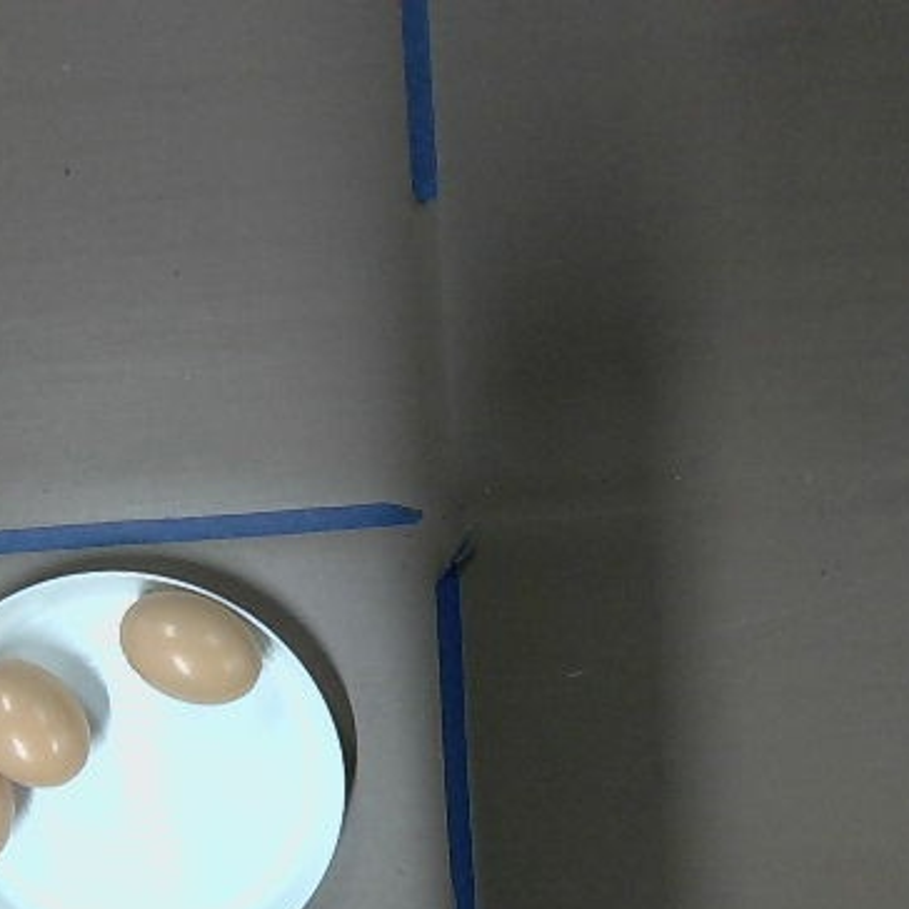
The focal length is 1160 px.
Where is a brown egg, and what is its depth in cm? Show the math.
Location: (183, 638)
Endpoints: (125, 614), (257, 680)
Apparent size = sqrt((257 - 125)**2 + (680 - 614)**2) = 148 px
Physical size ~ 5.8 cm
Depth = focal length * physical size / apparent size = 1160 * 5.8 / 148 = 45.5 cm
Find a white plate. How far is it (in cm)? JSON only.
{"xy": [188, 842], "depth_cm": 50.1}
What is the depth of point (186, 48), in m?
0.43
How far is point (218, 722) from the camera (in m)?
0.49
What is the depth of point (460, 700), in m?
0.49
